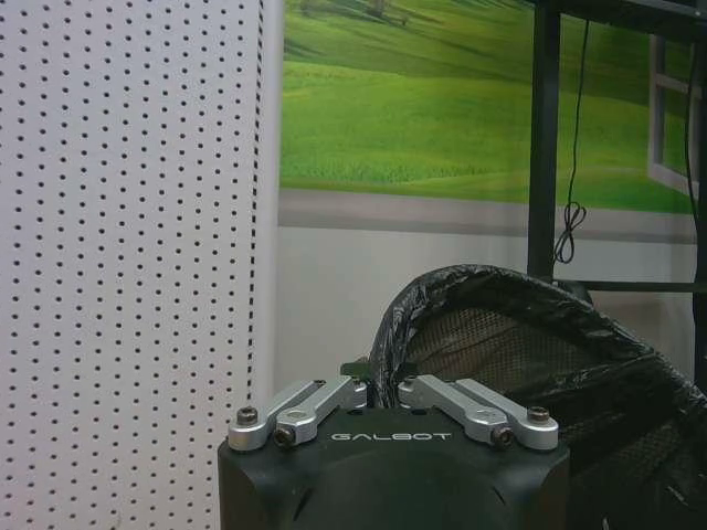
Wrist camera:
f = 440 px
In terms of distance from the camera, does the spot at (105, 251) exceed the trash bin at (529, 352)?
Yes.
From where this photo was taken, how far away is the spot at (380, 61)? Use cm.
100.2 centimeters.
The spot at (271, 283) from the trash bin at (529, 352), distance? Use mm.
256 millimeters.
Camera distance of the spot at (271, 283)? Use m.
0.448 meters.
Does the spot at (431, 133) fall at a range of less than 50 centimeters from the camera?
No.
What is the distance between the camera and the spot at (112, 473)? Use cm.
40.1 centimeters.
